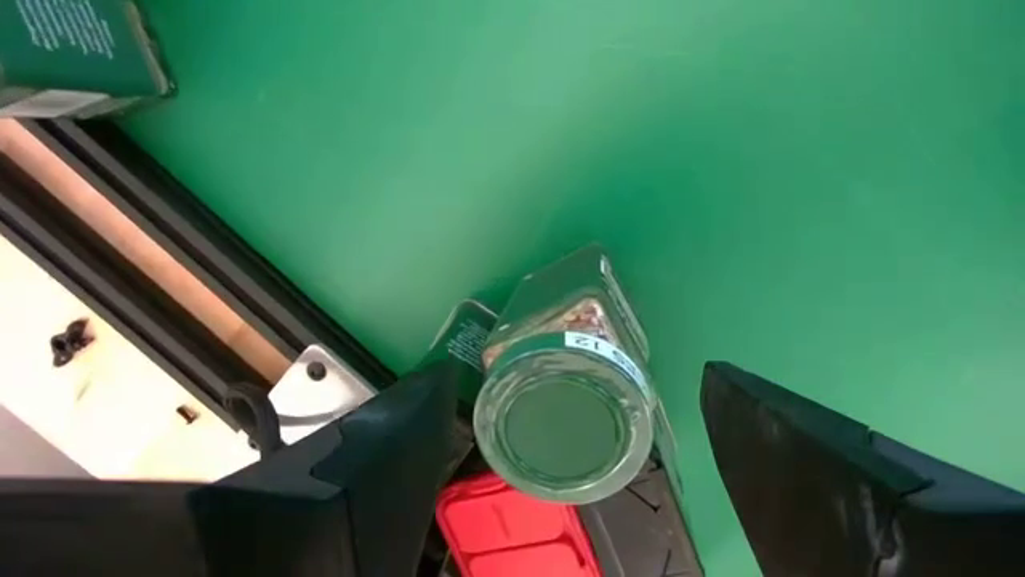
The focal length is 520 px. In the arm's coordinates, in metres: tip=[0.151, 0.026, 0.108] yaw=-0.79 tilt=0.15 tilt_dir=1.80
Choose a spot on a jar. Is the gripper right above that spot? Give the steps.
Jar: pixel (567, 401)
Going straight down, the gripper lands at: (567, 367)
Offset right in the image ≈ 0.001 m
Offset up in the image ≈ -0.008 m
Image right, in the arm's axes = (cos(yaw), sin(yaw)) = (cos(-0.79), sin(-0.79)) = (0.704, -0.710)
Image up, in the arm's axes = (-sin(yaw), cos(yaw)) = (0.710, 0.704)
Move = offset right × image right + offset up × image up = 0.001 × (0.704, -0.710) + (-0.008) × (0.710, 0.704) = (-0.005, -0.006) m
New position = tip + move = (0.151, 0.026) + (-0.005, -0.006) = (0.146, 0.020) m
Distance to move = √((-0.005)² + (-0.006)²) = 0.008 m
Lined up (within 0.02 m)? 0.008 < 0.02, so yes
